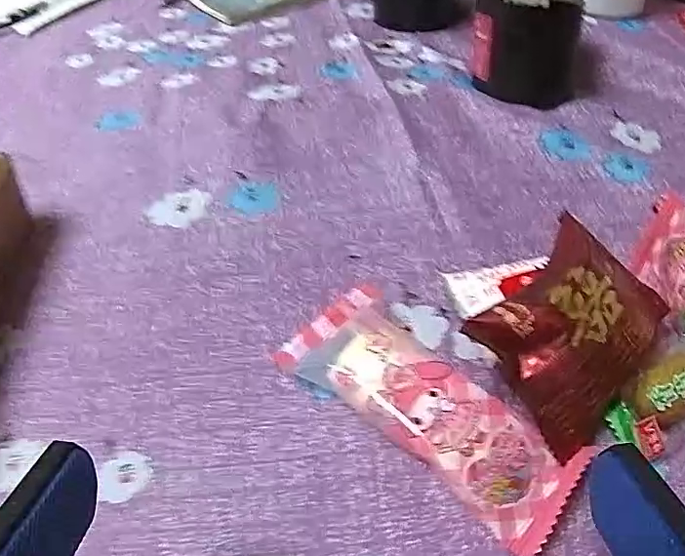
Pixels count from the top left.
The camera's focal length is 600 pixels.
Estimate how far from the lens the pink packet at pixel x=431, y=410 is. 16.0 centimeters
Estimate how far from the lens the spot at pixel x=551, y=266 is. 17.7 centimeters
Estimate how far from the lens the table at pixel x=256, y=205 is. 24.6 centimeters
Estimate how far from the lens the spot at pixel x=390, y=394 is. 16.5 centimeters
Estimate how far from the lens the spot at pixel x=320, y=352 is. 19.7 centimeters
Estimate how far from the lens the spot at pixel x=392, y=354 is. 17.3 centimeters
